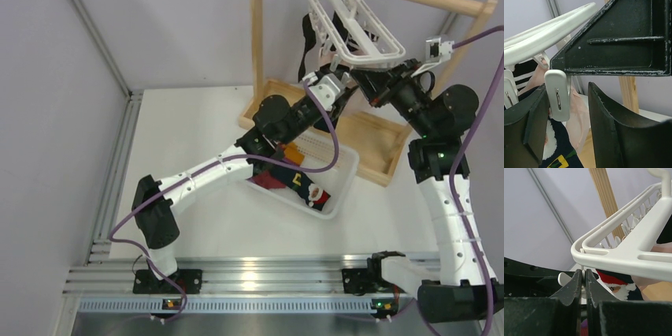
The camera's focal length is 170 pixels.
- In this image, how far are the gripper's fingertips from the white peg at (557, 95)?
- 0.9 inches
